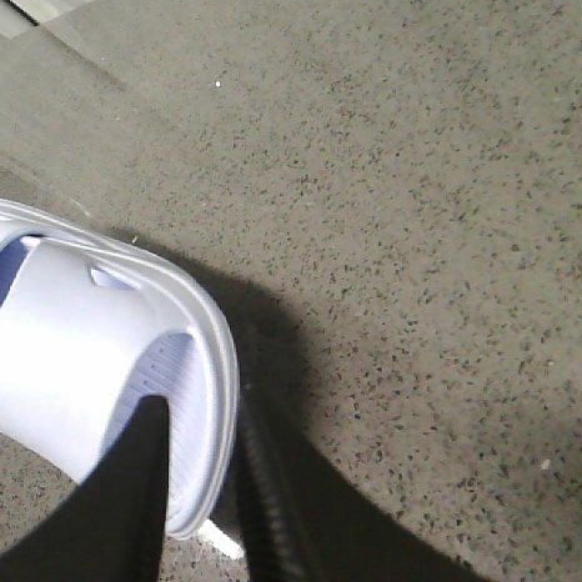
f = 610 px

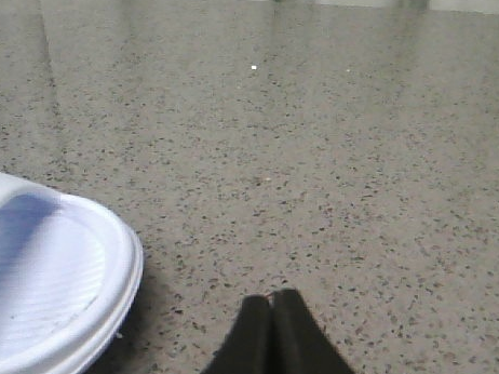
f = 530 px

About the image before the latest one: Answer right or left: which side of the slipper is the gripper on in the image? Right
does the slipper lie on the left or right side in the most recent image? Left
